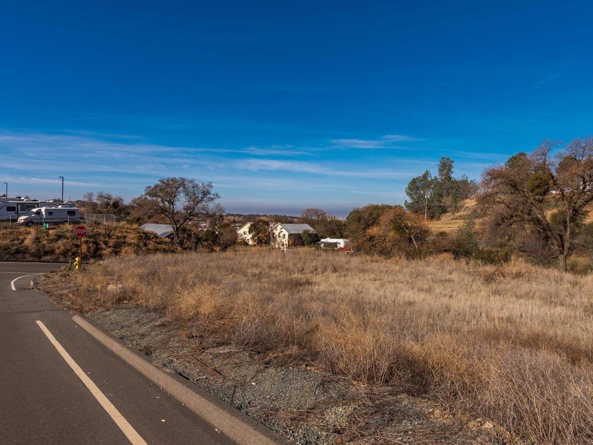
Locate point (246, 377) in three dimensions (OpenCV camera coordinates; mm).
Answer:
(-635, 1966, 5683)

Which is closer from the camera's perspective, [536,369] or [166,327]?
[536,369]

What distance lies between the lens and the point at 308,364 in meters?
6.05

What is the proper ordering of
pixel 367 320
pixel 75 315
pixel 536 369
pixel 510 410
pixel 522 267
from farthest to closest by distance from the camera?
1. pixel 522 267
2. pixel 75 315
3. pixel 367 320
4. pixel 536 369
5. pixel 510 410

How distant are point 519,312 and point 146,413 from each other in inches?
350

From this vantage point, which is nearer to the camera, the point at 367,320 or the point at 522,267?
the point at 367,320

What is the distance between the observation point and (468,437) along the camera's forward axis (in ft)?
12.8

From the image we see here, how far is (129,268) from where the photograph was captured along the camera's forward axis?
18.3 m

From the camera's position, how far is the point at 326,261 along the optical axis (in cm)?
2623

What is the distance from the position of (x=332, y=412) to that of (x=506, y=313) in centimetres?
737

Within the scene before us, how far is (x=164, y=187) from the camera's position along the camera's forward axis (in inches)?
1991

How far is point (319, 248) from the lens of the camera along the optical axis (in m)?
47.2

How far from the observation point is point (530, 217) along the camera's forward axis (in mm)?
26370

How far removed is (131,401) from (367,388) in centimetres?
272

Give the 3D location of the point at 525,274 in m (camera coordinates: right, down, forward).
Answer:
(9.60, 2.20, 19.73)

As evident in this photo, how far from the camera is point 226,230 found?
204ft

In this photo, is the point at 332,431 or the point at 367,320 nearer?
the point at 332,431

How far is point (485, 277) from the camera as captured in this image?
1895 centimetres

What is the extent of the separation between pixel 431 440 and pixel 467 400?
2.54 feet

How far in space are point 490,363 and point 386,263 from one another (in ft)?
72.5

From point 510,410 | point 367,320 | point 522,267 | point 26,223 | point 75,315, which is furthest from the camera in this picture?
point 26,223

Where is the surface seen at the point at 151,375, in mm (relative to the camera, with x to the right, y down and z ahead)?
(-1967, 2079, 6018)

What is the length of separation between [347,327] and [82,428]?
3888 mm
